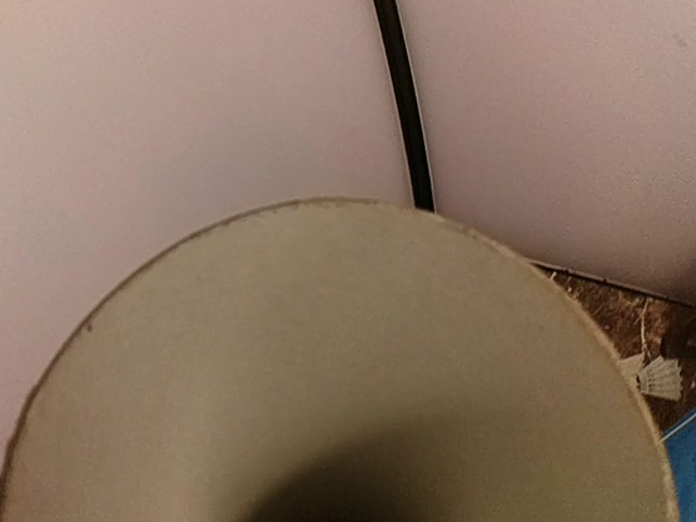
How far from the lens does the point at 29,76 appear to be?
1.160 feet

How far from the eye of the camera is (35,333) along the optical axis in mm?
416

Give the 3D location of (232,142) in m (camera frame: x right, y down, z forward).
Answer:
(-0.161, -0.168, 0.574)

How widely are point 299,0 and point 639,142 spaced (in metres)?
0.576

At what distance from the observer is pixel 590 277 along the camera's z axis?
664 millimetres

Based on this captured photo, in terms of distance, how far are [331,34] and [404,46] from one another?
16.4 cm

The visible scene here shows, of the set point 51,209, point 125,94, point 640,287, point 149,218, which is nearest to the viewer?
point 51,209

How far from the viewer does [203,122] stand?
53.4 centimetres

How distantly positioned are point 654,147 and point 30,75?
842 millimetres

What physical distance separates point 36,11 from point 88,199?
237mm

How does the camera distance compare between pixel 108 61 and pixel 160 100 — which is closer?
pixel 108 61

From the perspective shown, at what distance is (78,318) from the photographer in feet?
1.492

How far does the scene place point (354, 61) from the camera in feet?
2.333

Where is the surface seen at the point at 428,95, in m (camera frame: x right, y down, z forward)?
(0.158, -0.317, 0.779)

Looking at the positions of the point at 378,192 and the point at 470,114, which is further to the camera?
the point at 378,192

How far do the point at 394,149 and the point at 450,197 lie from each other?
15.7 cm

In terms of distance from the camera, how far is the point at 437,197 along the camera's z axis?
0.909m

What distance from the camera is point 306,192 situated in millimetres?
691

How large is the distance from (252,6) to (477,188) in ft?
1.752

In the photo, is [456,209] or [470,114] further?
[456,209]

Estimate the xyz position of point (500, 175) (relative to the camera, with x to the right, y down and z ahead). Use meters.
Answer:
(0.288, -0.161, 0.770)

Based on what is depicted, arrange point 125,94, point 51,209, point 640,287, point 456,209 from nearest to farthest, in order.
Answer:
point 51,209 < point 125,94 < point 640,287 < point 456,209

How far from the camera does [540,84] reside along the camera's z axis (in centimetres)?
61.6
